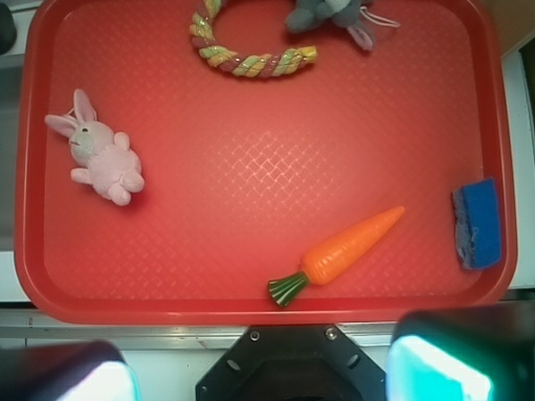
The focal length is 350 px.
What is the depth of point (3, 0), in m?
0.272
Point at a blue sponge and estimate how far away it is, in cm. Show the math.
Pixel: (478, 223)
Endpoints: (474, 183), (480, 269)
Span in the image = √((480 − 474)² + (269 − 183)²) = 86 px
Actual span ≈ 6.7 cm
Depth = focal length × actual span ÷ span in the image = 350 × 6.7 ÷ 86 = 27.3 cm
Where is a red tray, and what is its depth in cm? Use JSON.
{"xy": [251, 171], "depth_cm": 28.0}
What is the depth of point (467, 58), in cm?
28.8
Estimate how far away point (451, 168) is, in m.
0.285
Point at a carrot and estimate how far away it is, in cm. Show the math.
Pixel: (338, 258)
Endpoints: (272, 298), (405, 209)
Span in the image = √((405 − 272)² + (298 − 209)²) = 160 px
Actual span ≈ 12.8 cm
Depth = focal length × actual span ÷ span in the image = 350 × 12.8 ÷ 160 = 28.0 cm
